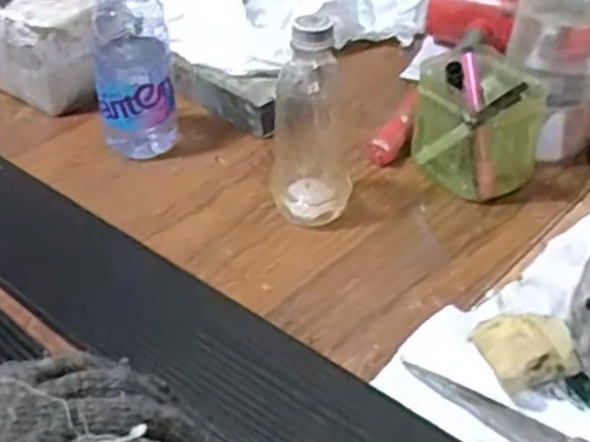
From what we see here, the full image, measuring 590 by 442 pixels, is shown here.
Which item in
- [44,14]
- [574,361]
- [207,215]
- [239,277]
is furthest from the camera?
[44,14]

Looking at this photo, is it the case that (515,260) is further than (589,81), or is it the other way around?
(589,81)

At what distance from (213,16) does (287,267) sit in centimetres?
37.7

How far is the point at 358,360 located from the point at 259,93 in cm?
32.3

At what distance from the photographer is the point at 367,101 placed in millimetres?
831

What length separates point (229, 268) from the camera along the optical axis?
0.611 metres

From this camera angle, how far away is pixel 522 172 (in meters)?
0.711

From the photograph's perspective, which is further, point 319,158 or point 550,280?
point 319,158

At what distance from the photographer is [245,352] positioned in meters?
0.515

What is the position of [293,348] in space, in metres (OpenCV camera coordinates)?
(-0.002, 0.082, 0.532)

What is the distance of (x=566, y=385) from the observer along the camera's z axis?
52.9 centimetres

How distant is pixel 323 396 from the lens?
1.660 feet

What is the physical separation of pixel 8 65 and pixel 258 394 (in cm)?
48.3

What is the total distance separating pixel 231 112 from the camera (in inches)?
30.54

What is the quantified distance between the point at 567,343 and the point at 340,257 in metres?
0.176

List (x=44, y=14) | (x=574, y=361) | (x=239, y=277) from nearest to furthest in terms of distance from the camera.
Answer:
1. (x=574, y=361)
2. (x=239, y=277)
3. (x=44, y=14)

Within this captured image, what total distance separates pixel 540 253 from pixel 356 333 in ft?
0.552

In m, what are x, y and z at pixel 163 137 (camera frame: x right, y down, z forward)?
(-0.125, -0.079, 0.739)

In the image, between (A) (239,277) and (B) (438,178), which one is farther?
(B) (438,178)

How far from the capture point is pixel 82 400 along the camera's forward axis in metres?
0.277

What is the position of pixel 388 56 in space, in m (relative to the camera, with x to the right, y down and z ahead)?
(0.103, -0.187, 0.909)

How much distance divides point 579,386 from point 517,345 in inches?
1.93

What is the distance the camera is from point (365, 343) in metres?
0.564
